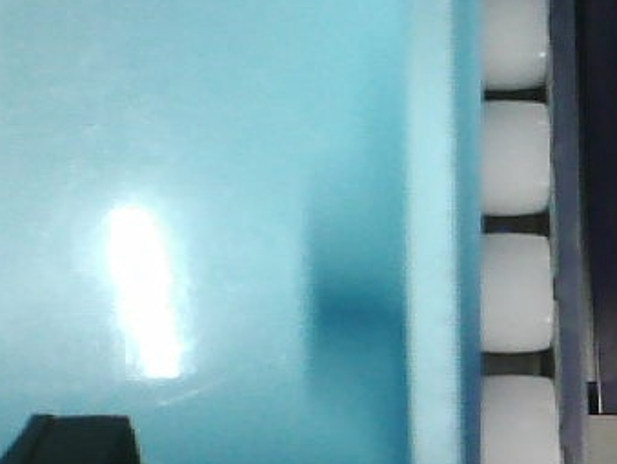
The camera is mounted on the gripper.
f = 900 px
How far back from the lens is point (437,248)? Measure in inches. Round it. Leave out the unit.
4
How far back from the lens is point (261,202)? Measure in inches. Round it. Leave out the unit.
8
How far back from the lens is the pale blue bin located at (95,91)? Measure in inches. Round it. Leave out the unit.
8
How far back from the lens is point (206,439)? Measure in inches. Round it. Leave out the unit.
9
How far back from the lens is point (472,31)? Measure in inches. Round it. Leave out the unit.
4
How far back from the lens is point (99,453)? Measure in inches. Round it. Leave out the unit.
4
